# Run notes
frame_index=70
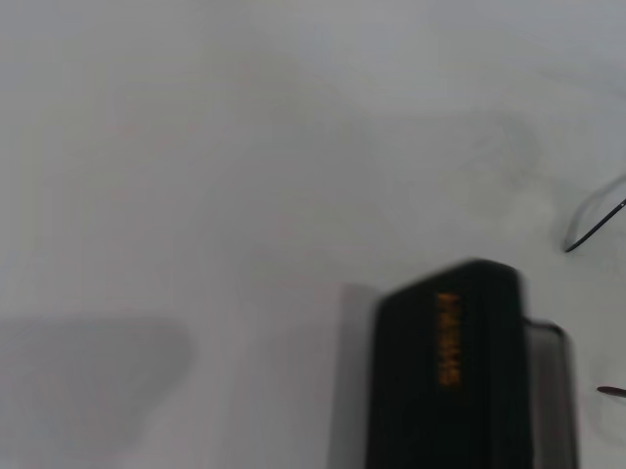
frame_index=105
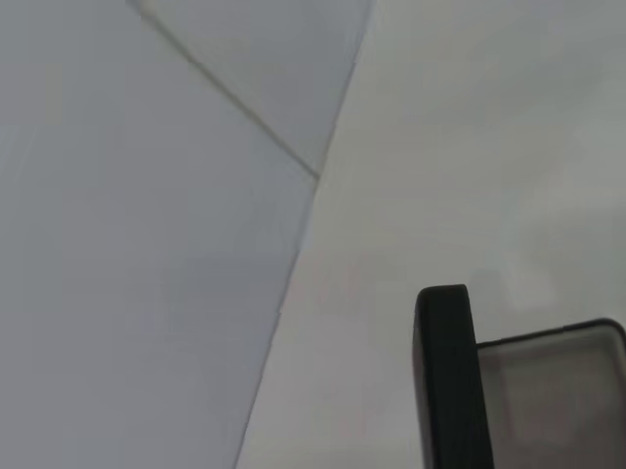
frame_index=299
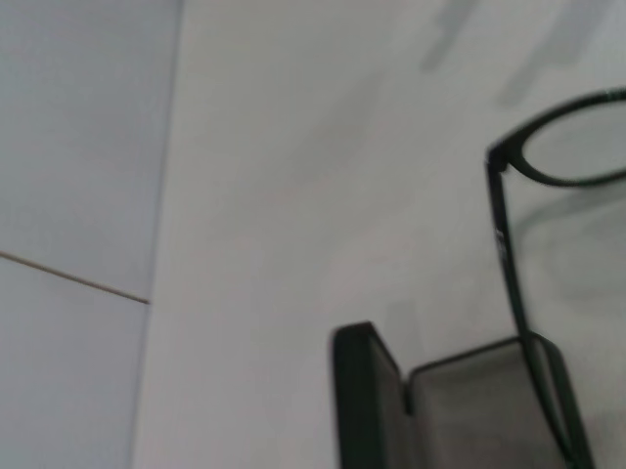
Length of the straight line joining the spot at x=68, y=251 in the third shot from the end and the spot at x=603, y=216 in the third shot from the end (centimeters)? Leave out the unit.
25.0
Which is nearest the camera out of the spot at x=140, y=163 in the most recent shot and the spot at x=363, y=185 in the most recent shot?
spot at x=363, y=185 in the most recent shot
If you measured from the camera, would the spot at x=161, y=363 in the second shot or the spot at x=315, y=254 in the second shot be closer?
spot at x=161, y=363 in the second shot
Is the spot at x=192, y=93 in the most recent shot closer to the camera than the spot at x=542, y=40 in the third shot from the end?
no
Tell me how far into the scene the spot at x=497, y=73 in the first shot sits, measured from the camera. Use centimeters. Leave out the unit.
31.5
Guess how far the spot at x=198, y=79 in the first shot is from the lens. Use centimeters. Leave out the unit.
28.8
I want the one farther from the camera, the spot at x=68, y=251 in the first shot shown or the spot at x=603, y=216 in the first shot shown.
spot at x=603, y=216 in the first shot shown
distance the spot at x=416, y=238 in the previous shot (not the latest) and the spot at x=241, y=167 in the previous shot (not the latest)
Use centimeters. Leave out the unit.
13.1
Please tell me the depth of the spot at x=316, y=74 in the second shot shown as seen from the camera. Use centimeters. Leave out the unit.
49.6
